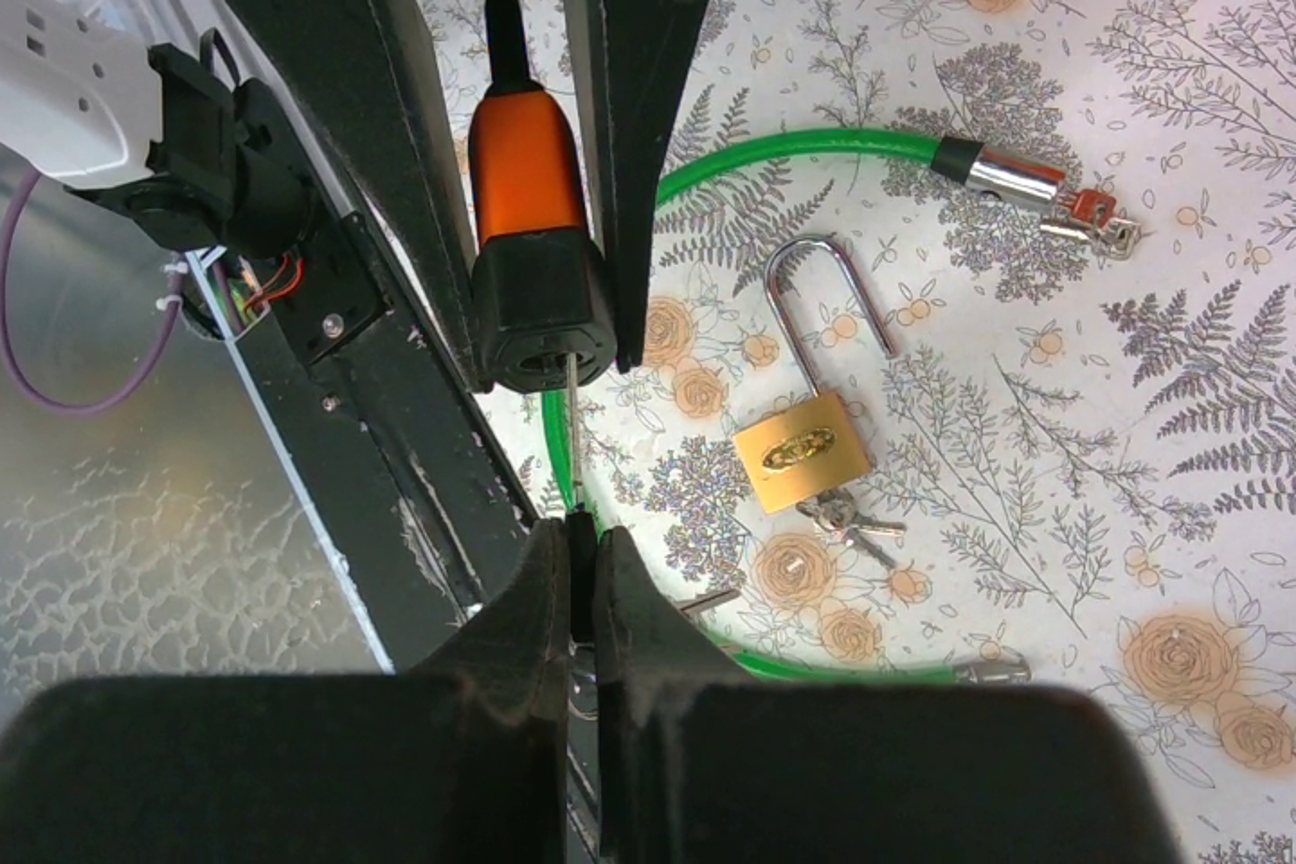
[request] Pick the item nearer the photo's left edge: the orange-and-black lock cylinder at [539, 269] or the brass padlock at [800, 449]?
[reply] the orange-and-black lock cylinder
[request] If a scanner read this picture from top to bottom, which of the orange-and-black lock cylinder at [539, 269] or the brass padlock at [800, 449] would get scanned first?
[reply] the orange-and-black lock cylinder
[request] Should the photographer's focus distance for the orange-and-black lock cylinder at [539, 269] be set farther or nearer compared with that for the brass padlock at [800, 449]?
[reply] nearer
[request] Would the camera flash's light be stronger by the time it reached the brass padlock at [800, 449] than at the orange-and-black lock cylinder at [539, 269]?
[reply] no
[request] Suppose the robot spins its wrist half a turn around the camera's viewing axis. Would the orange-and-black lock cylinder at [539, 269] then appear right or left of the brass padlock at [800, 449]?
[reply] right
